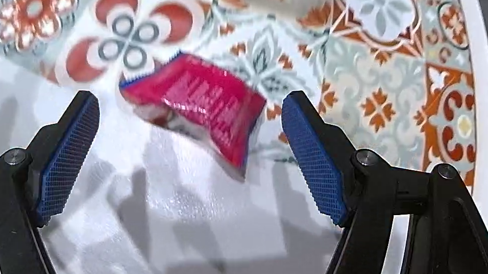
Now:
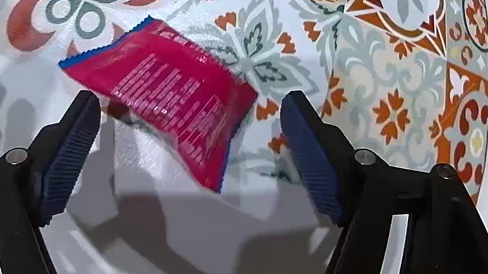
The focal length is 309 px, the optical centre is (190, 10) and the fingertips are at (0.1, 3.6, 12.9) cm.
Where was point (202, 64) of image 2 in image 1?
[224, 77]
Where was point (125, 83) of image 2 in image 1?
[169, 93]
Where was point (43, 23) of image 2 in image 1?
[97, 61]
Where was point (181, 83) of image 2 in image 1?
[209, 90]
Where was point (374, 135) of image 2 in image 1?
[364, 125]
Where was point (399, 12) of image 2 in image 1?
[378, 28]
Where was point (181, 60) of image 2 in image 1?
[208, 76]
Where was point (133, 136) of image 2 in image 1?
[174, 138]
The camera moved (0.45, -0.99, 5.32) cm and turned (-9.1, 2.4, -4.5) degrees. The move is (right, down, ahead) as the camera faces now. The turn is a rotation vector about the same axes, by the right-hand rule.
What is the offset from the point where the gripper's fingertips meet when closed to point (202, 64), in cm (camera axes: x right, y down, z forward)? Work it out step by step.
Match in image 1: (224, 77)
Lens distortion: small
Without the rotation = (224, 77) rotated by (9.1, -2.4, 4.5) degrees = (207, 29)
Parallax in y = 29 - 64 = -35 px
Pixels from centre = 29 - 10 = 19 px
Depth = (focal length · move down - pixels from centre · move ahead) / parallax = (309 · (-0.99) - 19 · 5.32) / (-35) = (-305.91 - 101.08) / (-35) = -406.99 / (-35) = 11.6 cm
Right of the camera = (x - centre x) · depth / focal length = (202 - 190) · 11.6 / 309 = 0.5 cm
Down from the camera = (y - centre y) · depth / focal length = (64 - 10) · 11.6 / 309 = 2.0 cm
Offset = (right, down, depth) - fingertips = (0.5, 2.0, 11.6) - (0.1, 3.6, 12.9) = (0.4, -1.6, -1.3) cm
If I closed now, would that point be between the fingertips? no
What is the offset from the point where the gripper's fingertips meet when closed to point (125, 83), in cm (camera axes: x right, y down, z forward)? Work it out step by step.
Match in image 1: (169, 93)
Lens distortion: small
Without the rotation = (169, 93) rotated by (9.1, -2.4, 4.5) degrees = (152, 40)
Parallax in y = 40 - 83 = -43 px
Pixels from centre = 40 - 10 = 30 px
Depth = (focal length · move down - pixels from centre · move ahead) / parallax = (309 · (-0.99) - 30 · 5.32) / (-43) = (-305.91 - 159.6) / (-43) = -465.51 / (-43) = 10.8 cm
Right of the camera = (x - centre x) · depth / focal length = (125 - 190) · 10.8 / 309 = -2.3 cm
Down from the camera = (y - centre y) · depth / focal length = (83 - 10) · 10.8 / 309 = 2.6 cm
Offset = (right, down, depth) - fingertips = (-2.3, 2.6, 10.8) - (0.1, 3.6, 12.9) = (-2.4, -1.0, -2.1) cm
If I closed now, would that point be between the fingertips? maybe
